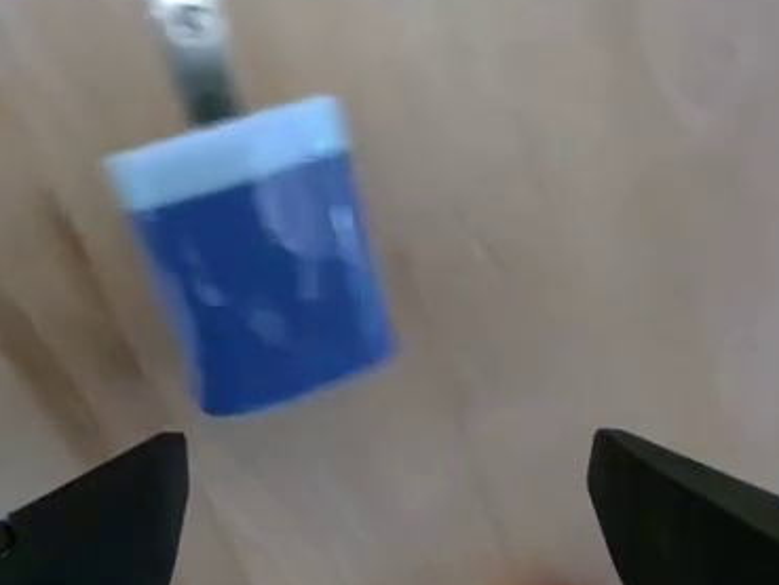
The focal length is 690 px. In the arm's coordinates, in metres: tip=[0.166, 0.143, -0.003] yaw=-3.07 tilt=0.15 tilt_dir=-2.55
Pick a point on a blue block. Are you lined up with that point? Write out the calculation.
Blue block: pixel (239, 197)
Going straight down, the gripper lands at: (383, 432)
Error right in the picture: about -0.024 m
Error up in the picture: about 0.042 m
Picture right, in the arm's axes = (cos(yaw), sin(yaw)) = (cos(-3.07), sin(-3.07)) = (-0.997, -0.072)
Picture up, in the arm's axes = (-sin(yaw), cos(yaw)) = (0.072, -0.997)
Move = error right * picture right + error up * picture up = -0.024 * (-0.997, -0.072) + 0.042 * (0.072, -0.997) = (0.027, -0.040) m
Goal = tip + move = (0.166, 0.143) + (0.027, -0.040) = (0.193, 0.103) m
Distance to move = sqrt(0.027^2 + (-0.040)^2) = 0.048 m
Lined up (within 0.02 m)? 0.048 >= 0.02, so no
